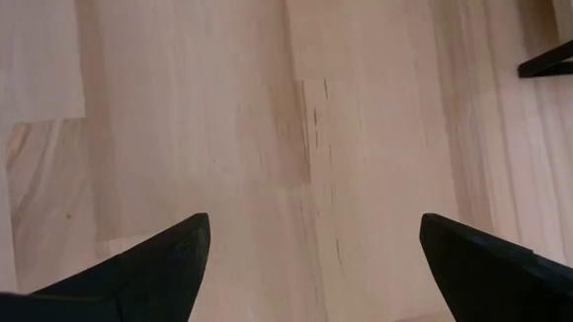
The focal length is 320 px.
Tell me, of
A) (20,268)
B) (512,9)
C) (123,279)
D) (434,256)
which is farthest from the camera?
(512,9)

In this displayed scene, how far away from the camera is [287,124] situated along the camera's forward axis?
0.223 metres

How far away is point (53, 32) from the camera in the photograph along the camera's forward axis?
20.6 centimetres

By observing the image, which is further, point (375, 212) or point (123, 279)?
point (375, 212)

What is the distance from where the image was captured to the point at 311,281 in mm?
215

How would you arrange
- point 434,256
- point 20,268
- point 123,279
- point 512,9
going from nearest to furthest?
point 123,279, point 434,256, point 20,268, point 512,9

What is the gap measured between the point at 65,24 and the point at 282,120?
15.1cm

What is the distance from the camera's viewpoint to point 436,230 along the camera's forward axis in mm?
95

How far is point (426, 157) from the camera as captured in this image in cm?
23.8

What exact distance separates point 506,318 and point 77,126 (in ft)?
0.758

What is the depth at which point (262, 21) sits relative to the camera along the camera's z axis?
228 mm

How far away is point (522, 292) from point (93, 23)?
0.256 meters

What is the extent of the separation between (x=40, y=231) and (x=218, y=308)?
118 millimetres

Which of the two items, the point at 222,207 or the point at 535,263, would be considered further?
the point at 222,207

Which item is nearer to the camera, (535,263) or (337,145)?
(535,263)

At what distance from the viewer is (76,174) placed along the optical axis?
7.82 inches

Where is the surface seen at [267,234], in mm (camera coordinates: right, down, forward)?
(-13, 49, 213)

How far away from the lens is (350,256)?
8.69 inches

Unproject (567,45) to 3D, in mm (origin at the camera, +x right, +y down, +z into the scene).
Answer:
(194, -79, 218)

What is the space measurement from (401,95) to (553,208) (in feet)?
0.516

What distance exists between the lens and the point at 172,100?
213 millimetres

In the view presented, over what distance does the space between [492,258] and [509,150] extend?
22.2cm

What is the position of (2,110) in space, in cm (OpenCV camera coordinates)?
(-17.3, -3.1, 19.6)
